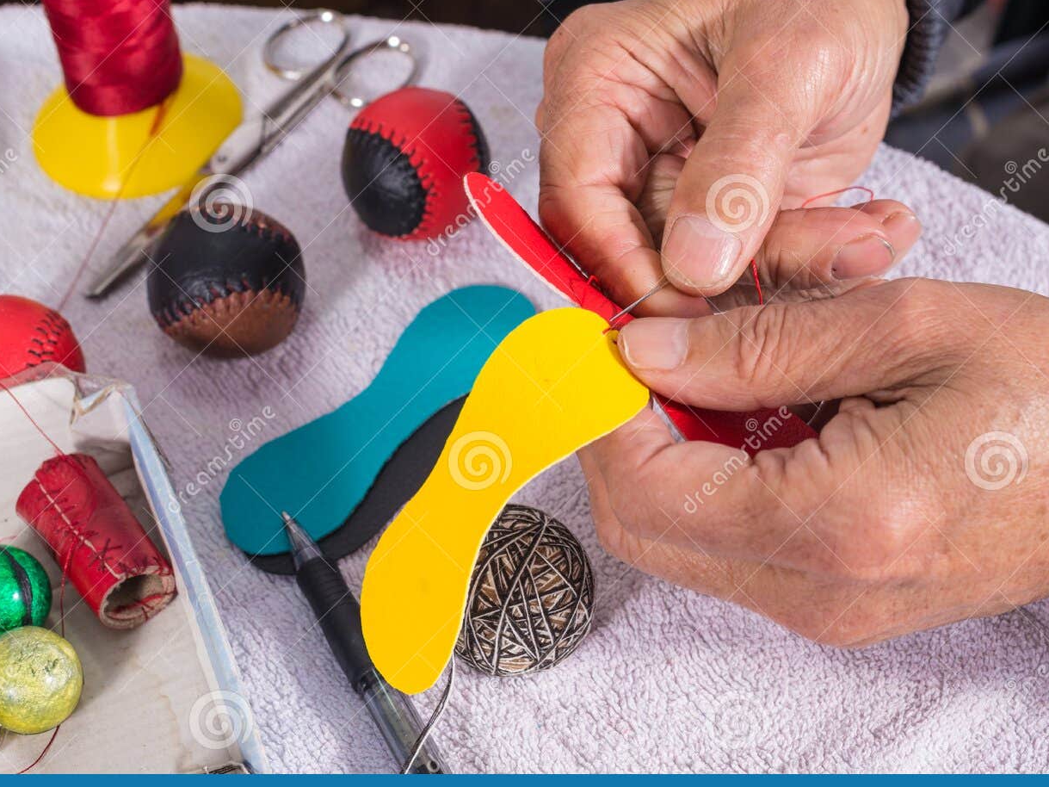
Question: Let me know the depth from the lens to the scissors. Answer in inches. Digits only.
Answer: 19.9

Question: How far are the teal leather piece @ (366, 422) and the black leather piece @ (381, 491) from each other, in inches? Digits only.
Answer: 0.9

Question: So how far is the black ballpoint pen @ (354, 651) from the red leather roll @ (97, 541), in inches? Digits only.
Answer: 2.7

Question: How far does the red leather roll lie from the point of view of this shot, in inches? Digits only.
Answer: 15.4

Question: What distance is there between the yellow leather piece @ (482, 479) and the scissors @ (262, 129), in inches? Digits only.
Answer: 6.5

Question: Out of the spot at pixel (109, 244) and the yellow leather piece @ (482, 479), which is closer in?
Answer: yellow leather piece @ (482, 479)

